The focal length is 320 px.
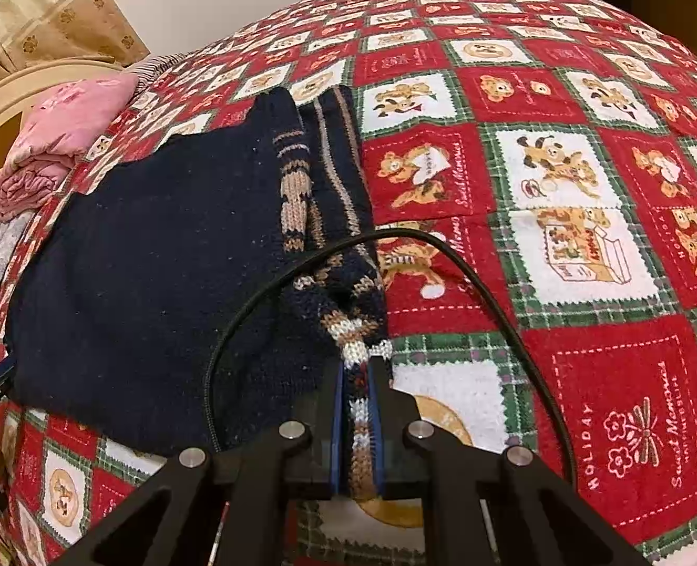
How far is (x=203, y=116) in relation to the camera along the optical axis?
1.186ft

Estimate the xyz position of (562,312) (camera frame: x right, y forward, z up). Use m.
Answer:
(0.090, 0.115, -0.013)

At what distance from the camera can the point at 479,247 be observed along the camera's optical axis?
5.75 inches

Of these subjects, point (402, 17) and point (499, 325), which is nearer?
point (499, 325)

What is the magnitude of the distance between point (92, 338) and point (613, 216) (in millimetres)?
340

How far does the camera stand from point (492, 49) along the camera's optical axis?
9.55 inches

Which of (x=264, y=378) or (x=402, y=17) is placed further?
(x=402, y=17)

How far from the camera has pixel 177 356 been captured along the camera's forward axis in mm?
150

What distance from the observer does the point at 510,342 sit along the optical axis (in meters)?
0.116

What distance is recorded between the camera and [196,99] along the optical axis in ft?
1.392

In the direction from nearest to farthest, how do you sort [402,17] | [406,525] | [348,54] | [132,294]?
[406,525]
[132,294]
[348,54]
[402,17]

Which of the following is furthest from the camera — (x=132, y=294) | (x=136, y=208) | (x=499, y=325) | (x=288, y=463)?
(x=136, y=208)

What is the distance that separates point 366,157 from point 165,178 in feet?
0.582

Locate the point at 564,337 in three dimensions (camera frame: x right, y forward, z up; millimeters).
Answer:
(88, 109, -22)

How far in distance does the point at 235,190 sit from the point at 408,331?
0.143 m

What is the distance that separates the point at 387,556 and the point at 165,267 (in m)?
0.197

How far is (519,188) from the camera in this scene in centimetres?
15.7

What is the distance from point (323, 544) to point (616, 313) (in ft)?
0.512

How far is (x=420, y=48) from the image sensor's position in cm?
27.6

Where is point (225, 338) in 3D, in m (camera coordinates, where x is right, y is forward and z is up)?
(-0.058, 0.144, -0.026)

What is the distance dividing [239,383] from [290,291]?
0.048 m

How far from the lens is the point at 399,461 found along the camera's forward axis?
6.9cm

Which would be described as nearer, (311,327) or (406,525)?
(406,525)
